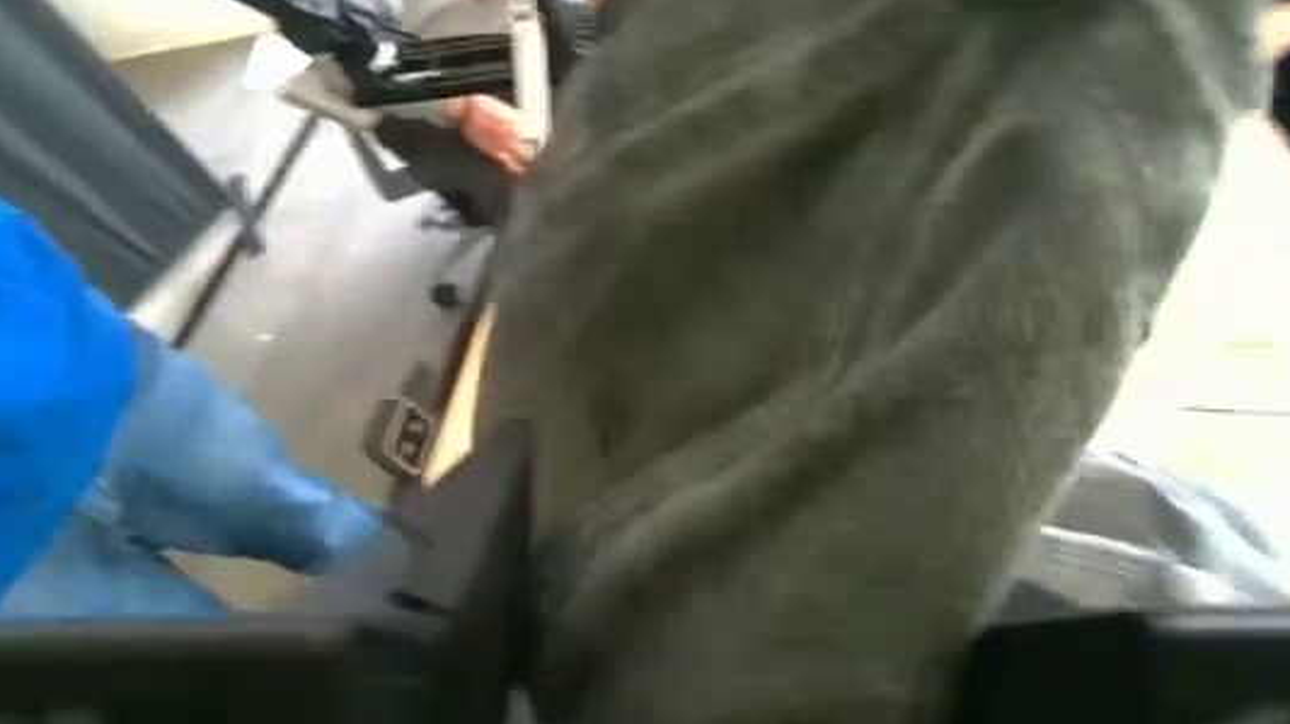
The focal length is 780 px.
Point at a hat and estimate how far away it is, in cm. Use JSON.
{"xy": [855, 291], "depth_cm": 7.5}
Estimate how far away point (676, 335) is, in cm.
9.0
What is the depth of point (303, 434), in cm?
182.7
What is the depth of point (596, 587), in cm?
7.9
